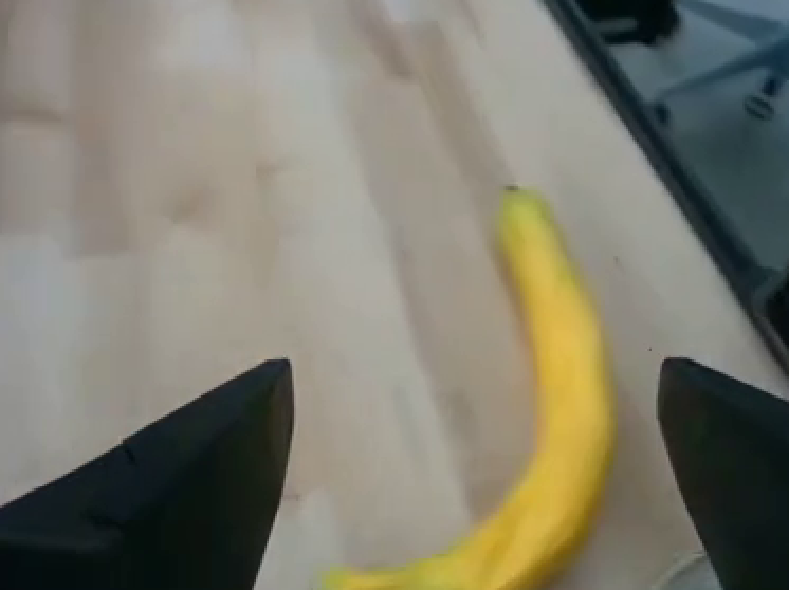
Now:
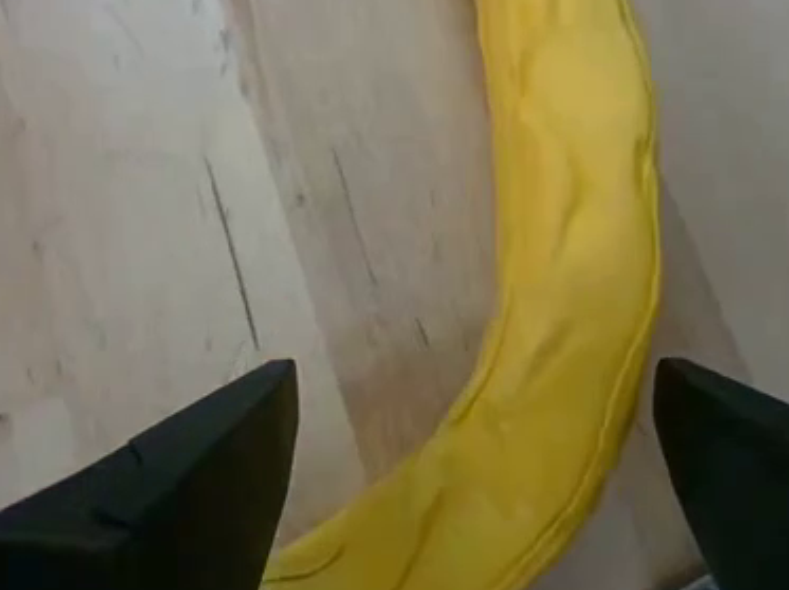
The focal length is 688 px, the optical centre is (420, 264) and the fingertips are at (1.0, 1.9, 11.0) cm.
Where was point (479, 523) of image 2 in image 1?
[530, 524]
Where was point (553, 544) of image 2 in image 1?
[563, 536]
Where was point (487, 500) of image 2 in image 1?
[532, 514]
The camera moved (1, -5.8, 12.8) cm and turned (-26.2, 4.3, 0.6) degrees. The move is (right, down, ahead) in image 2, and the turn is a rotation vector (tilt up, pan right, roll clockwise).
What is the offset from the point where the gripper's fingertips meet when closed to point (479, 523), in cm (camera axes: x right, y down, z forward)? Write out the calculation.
Match in image 1: (530, 524)
Lens distortion: small
With the camera's turn undone = (530, 524) rotated by (26.2, -4.3, -0.6) degrees = (473, 196)
Parallax in y = 196 - 523 = -327 px
Pixels from centre = 196 - 264 = -68 px
Depth = (focal length * move down - pixels from centre * move ahead) / parallax = (688 * (-5.8) - (-68) * 12.8) / (-327) = (-3990.4 - (-870.4)) / (-327) = -3120 / (-327) = 9.5 cm
Right of the camera = (x - centre x) * depth / focal length = (479 - 420) * 9.5 / 688 = 0.8 cm
Down from the camera = (y - centre y) * depth / focal length = (523 - 264) * 9.5 / 688 = 3.6 cm
From the fingertips = (right, down, depth) - fingertips = (0.8, 3.6, 9.5) - (1.0, 1.9, 11.0) = (-0.2, 1.7, -1.5) cm
If I closed now, would that point be between the fingertips? maybe
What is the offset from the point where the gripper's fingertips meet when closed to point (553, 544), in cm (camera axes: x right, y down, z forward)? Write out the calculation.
Match in image 1: (563, 536)
Lens distortion: small
With the camera's turn undone = (563, 536) rotated by (26.2, -4.3, -0.6) degrees = (502, 206)
Parallax in y = 206 - 544 = -338 px
Pixels from centre = 206 - 264 = -58 px
Depth = (focal length * move down - pixels from centre * move ahead) / parallax = (688 * (-5.8) - (-58) * 12.8) / (-338) = (-3990.4 - (-742.4)) / (-338) = -3248 / (-338) = 9.6 cm
Right of the camera = (x - centre x) * depth / focal length = (553 - 420) * 9.6 / 688 = 1.9 cm
Down from the camera = (y - centre y) * depth / focal length = (544 - 264) * 9.6 / 688 = 3.9 cm
From the fingertips = (right, down, depth) - fingertips = (1.9, 3.9, 9.6) - (1.0, 1.9, 11.0) = (0.9, 2.0, -1.4) cm
If I closed now, would that point be between the fingertips? maybe
